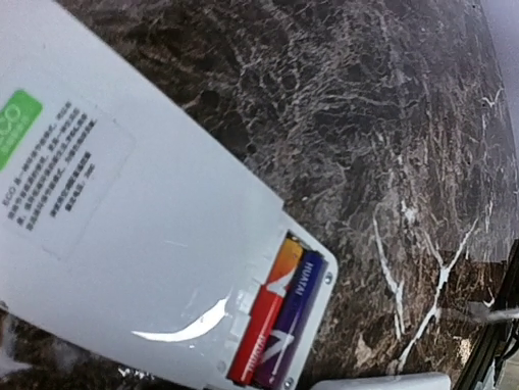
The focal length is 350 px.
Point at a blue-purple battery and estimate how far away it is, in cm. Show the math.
Position in the image: (292, 321)
Endpoints: (264, 388), (317, 253)
Size in the image = sqrt((317 - 264)**2 + (388 - 253)**2) = 145 px
Physical size ~ 4.3 cm
Depth = focal length * physical size / size in the image = 350 * 4.3 / 145 = 10.4 cm
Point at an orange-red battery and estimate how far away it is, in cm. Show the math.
Position in the image: (268, 301)
Endpoints: (236, 382), (293, 241)
Size in the image = sqrt((293 - 236)**2 + (382 - 241)**2) = 152 px
Physical size ~ 4.2 cm
Depth = focal length * physical size / size in the image = 350 * 4.2 / 152 = 9.7 cm
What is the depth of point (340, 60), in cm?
13.9
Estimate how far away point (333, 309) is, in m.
0.137
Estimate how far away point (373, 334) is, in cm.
16.0
